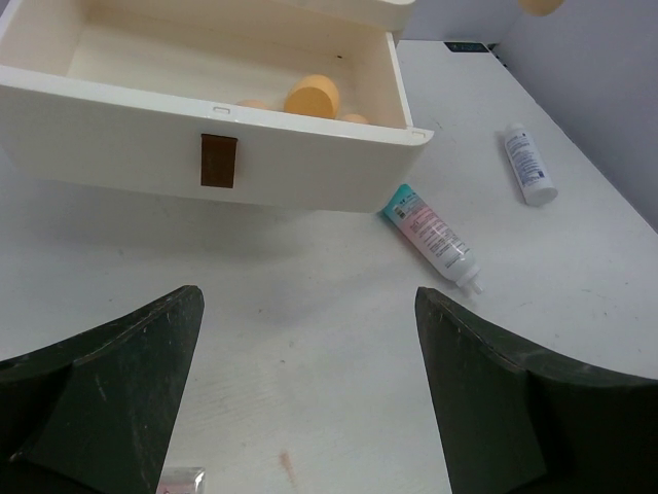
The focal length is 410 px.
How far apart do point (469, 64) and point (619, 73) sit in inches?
10.11

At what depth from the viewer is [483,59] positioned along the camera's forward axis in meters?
0.822

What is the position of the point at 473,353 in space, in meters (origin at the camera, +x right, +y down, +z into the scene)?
(0.035, 0.024, 0.093)

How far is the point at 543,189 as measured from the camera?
1.891ft

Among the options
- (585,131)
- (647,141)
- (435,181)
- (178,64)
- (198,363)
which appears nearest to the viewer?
(178,64)

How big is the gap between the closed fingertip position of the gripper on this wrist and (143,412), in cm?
6.6

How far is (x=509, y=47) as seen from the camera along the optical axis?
883mm

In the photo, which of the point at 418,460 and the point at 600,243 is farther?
the point at 600,243

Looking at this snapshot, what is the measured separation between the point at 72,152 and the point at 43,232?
0.197m

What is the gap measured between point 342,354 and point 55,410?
13.73 inches

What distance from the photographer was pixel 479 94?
742 millimetres

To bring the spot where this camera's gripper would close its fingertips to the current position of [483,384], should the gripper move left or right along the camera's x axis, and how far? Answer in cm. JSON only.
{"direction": "right", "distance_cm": 4.1}

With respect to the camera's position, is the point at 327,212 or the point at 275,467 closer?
the point at 275,467

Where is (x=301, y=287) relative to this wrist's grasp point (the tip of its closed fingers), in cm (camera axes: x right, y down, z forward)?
(-1.5, 2.2, 28.2)

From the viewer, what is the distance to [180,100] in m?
0.220

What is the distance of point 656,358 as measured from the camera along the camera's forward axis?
51.0 centimetres

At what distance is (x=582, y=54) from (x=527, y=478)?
922 mm

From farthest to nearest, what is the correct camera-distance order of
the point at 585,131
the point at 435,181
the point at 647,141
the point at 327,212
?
the point at 585,131 > the point at 647,141 > the point at 435,181 > the point at 327,212

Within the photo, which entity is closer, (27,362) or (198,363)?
(27,362)

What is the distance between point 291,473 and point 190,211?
0.921ft

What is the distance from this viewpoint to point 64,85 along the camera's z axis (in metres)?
0.206

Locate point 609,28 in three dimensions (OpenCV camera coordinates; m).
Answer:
(0.513, -0.396, 0.712)

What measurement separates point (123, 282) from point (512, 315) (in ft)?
1.428

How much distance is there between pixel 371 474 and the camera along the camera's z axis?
352mm

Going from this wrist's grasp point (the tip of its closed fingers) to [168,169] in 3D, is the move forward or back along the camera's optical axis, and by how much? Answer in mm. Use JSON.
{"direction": "forward", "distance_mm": 103}

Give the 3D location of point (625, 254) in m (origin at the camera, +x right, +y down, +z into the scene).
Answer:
(0.461, 0.006, 0.605)

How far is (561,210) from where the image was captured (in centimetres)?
62.1
